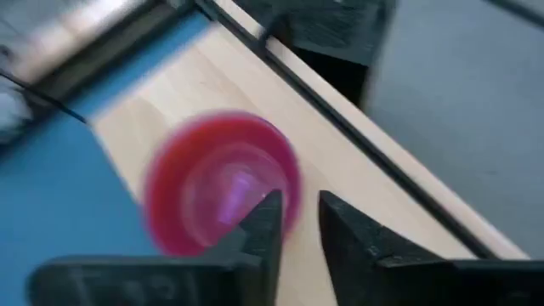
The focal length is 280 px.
farther object (the spot at pixel [386, 87] | the spot at pixel [229, 144]) ... The spot at pixel [386, 87].
dist the spot at pixel [364, 184] to the spot at pixel [386, 87] ... 1.099m.
viewer distance to the spot at pixel [133, 120] ... 0.305m.
